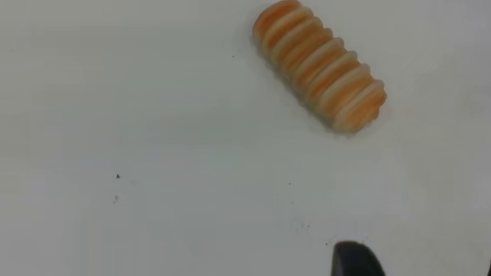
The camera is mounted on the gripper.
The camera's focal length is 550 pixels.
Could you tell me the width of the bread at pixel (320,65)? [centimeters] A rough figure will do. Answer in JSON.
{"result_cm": 6}
